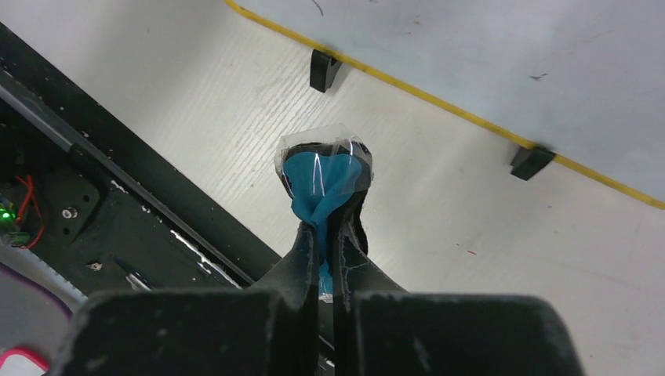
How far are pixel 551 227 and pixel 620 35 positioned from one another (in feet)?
0.491

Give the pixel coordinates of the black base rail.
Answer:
[118,211]

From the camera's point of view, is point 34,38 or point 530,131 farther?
point 34,38

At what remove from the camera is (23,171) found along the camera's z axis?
296 millimetres

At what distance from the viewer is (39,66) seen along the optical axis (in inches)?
11.52

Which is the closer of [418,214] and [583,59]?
[583,59]

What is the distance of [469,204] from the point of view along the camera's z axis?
10.22 inches

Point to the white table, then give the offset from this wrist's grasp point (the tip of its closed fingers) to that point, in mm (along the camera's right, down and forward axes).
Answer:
(470, 219), offset (110, 7, 112)

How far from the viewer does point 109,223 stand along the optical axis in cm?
30.6

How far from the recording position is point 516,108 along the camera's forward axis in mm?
201

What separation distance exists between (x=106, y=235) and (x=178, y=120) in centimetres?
13.0

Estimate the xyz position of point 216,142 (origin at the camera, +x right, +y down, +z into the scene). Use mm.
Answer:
(-94, -38, 281)

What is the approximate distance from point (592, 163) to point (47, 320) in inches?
19.20

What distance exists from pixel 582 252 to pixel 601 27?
0.574ft

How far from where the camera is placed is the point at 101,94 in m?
0.288

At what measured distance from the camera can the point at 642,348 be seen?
0.261 metres

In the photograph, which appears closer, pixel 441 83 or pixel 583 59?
pixel 583 59

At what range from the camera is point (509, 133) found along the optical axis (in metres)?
0.218

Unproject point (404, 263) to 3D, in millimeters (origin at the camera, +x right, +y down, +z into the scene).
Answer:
(60, 61, 277)
